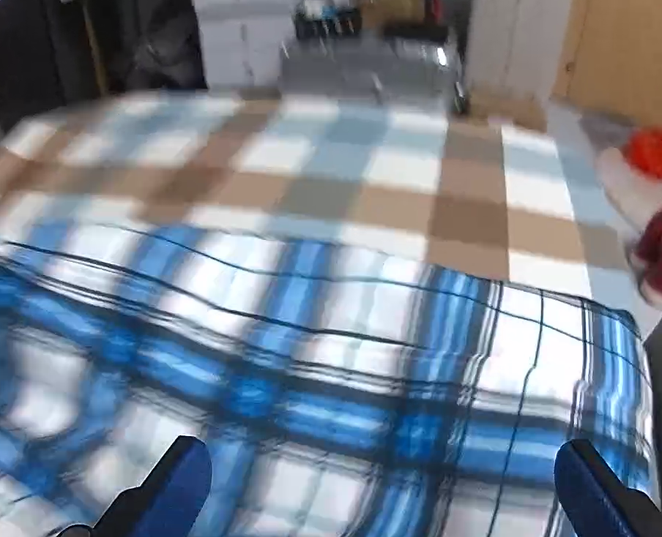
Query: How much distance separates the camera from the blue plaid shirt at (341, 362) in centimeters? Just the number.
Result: 21.6
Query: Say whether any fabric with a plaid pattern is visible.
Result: Yes, plaid fabric is visible.
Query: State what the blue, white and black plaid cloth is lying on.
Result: A brown, white and light blue checkered surface
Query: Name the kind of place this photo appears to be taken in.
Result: An indoor room
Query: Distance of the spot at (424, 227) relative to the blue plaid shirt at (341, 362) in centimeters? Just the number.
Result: 12.4
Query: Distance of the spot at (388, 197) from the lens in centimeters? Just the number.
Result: 32.2
